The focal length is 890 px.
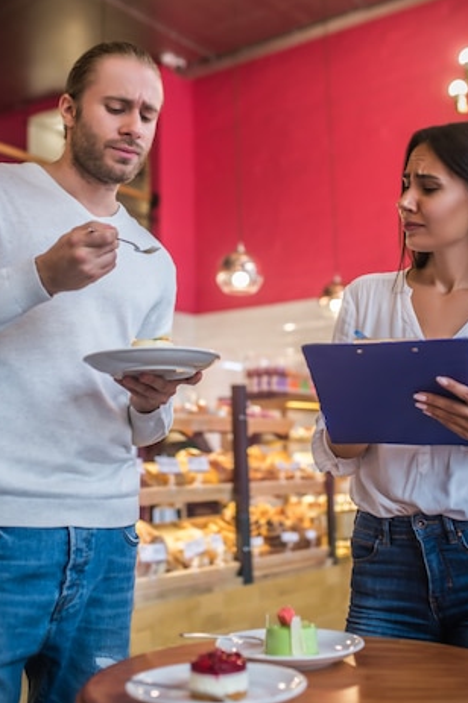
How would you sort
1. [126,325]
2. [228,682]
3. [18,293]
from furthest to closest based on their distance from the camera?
1. [126,325]
2. [18,293]
3. [228,682]

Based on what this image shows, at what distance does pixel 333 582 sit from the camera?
486cm

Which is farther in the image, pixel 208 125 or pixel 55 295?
pixel 208 125

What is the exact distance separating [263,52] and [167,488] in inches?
229

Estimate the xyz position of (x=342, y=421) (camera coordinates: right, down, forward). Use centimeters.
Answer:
(21, 13, 173)

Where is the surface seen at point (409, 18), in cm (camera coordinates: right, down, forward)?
(154, -292, 772)

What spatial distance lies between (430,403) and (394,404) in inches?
3.0

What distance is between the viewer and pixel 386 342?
1553mm

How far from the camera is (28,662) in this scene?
1.76 meters

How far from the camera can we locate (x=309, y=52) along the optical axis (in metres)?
8.31

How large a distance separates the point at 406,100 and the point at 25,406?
6615 millimetres

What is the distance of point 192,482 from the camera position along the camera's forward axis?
4149mm

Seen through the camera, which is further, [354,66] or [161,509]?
[354,66]

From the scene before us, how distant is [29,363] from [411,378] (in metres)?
0.71

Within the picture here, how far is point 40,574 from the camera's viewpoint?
1614 millimetres

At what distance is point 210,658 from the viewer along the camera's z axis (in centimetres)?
124

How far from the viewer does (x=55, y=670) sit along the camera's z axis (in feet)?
5.59

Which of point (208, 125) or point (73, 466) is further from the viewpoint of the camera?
point (208, 125)

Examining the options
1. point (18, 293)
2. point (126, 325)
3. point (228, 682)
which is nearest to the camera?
point (228, 682)

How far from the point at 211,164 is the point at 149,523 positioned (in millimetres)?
5473

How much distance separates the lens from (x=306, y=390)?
5757mm

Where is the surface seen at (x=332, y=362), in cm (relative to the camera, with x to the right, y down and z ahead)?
(18, 2, 162)

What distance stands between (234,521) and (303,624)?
2847 millimetres
